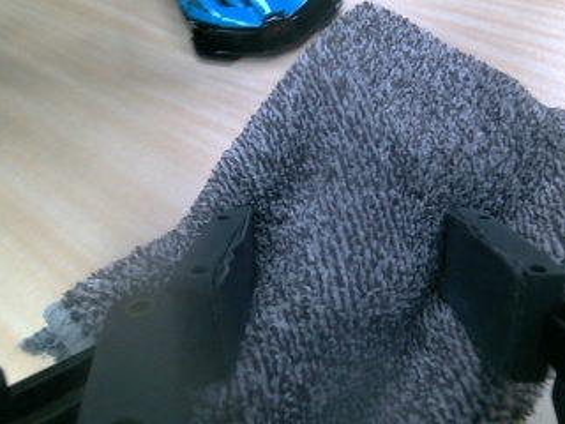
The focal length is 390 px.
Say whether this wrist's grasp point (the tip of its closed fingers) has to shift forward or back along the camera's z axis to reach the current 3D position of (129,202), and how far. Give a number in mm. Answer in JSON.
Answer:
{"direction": "forward", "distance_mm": 28}

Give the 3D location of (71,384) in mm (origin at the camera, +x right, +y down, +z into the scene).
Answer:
(-34, 28, 65)

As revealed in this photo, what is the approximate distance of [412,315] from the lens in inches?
3.43

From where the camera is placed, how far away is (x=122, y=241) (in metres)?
0.133

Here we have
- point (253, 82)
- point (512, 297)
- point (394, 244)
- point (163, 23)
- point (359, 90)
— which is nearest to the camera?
point (512, 297)

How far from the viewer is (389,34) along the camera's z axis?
0.411ft

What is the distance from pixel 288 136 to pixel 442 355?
0.067 meters

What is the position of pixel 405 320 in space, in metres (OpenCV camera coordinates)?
(0.028, 0.025, 0.086)

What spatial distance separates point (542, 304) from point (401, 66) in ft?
0.268

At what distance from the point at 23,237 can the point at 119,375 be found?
112 millimetres

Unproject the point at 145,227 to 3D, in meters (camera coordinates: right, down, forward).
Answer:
(-0.046, 0.005, 0.134)

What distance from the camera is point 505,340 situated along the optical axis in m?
0.068

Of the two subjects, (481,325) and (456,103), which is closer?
(481,325)

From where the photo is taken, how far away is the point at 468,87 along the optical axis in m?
0.107

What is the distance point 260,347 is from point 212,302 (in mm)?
23

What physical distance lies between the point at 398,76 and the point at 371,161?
0.033m

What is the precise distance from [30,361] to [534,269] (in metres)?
0.126

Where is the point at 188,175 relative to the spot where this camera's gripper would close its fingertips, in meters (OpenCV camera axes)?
(-0.052, -0.019, 0.029)

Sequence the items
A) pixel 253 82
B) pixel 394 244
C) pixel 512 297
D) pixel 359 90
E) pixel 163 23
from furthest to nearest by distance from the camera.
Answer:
pixel 163 23, pixel 253 82, pixel 359 90, pixel 394 244, pixel 512 297

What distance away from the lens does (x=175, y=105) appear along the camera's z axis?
0.157m

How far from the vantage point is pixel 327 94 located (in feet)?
0.371

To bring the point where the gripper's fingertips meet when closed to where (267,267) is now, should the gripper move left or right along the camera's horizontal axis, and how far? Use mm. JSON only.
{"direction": "left", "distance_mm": 22}

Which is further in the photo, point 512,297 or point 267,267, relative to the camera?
point 267,267

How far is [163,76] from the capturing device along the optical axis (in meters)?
0.165

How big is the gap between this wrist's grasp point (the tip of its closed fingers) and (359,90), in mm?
42

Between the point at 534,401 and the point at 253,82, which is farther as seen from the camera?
the point at 253,82

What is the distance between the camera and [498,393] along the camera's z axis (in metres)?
0.074
